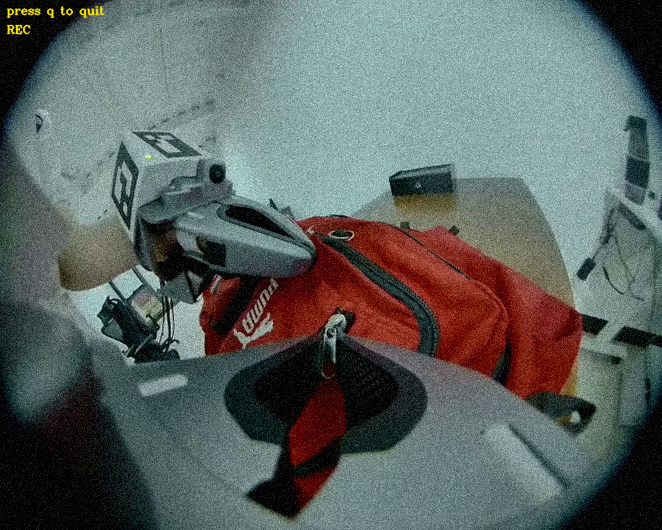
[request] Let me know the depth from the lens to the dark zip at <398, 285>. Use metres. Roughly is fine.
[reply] 0.11 m.
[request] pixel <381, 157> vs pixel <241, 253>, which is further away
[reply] Pixel <381, 157>.
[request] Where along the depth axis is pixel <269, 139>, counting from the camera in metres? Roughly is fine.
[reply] 1.27 m.
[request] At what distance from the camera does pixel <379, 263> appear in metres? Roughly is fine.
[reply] 0.14 m.
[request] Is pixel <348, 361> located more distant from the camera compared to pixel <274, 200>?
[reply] No.
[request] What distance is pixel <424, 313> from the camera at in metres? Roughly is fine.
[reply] 0.09 m.
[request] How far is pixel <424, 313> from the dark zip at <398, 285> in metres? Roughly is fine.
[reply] 0.03 m.
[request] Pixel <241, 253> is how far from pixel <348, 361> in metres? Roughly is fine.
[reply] 0.10 m.
